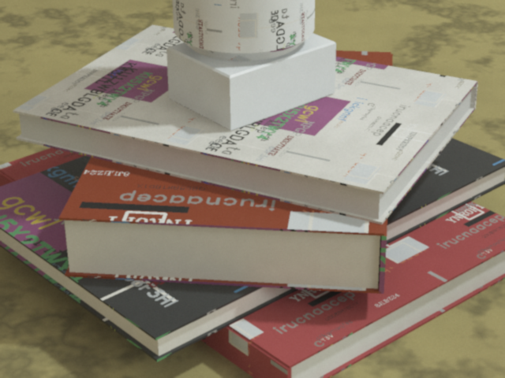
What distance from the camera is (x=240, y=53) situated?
0.488 meters

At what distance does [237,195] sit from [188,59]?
6.8cm

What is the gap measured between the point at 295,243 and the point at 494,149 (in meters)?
0.214

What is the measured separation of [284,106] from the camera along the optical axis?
1.670ft

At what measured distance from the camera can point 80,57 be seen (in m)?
0.756

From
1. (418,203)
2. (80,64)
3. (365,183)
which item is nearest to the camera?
(365,183)

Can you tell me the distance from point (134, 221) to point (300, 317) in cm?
7.6

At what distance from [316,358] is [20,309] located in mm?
135

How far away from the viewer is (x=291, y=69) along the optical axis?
0.504 meters

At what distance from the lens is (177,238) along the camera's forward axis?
0.460 meters

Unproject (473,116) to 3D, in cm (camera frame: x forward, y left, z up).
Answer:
(66.9, -12.7, 4.2)

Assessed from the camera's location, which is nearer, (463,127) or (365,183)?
(365,183)

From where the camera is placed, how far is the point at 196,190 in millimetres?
478

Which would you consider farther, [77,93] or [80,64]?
[80,64]

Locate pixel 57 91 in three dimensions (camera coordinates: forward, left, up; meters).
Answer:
(0.534, 0.089, 0.045)

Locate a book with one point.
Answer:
(271, 156)

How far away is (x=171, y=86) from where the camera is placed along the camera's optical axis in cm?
51.9

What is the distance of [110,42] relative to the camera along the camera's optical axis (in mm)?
778
